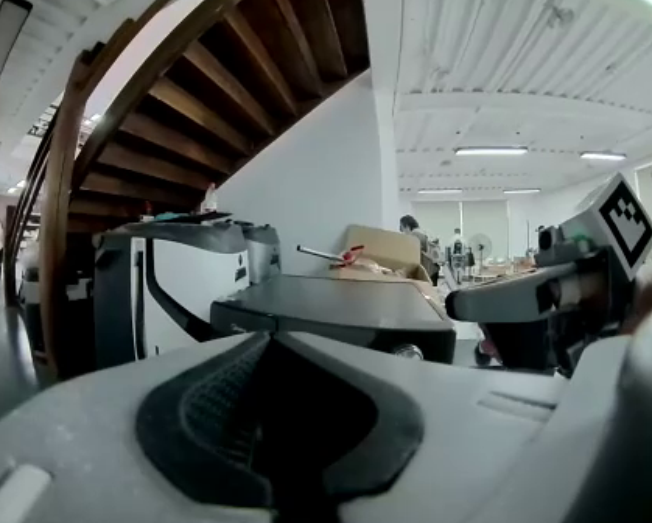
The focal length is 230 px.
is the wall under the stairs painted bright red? No, it's white.
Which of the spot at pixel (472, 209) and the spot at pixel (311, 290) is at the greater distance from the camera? The spot at pixel (472, 209)
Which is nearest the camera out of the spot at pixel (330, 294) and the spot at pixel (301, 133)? The spot at pixel (330, 294)
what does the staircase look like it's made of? The staircase looks like it's made of brown wood.
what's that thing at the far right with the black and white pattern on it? A fiducial marker, like an AprilTag
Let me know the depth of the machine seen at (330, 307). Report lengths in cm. 65 cm
